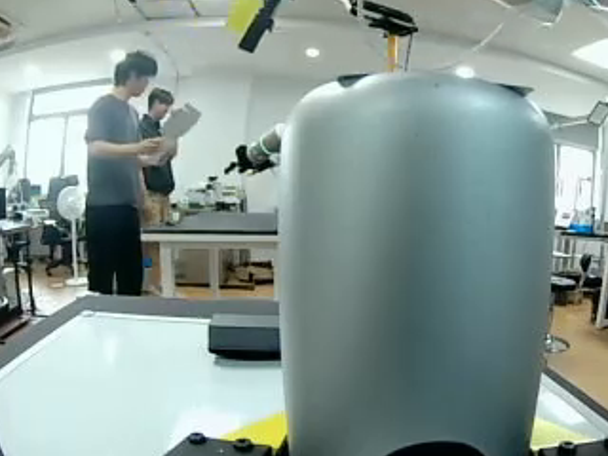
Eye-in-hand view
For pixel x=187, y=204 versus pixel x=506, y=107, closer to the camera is pixel x=506, y=107.
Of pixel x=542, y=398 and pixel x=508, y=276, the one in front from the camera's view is pixel x=508, y=276.
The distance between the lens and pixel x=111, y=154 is 1889 mm.
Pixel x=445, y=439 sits 60 mm from the camera.
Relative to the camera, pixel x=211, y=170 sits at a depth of 5071 mm.
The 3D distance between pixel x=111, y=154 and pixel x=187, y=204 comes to 2150 mm.
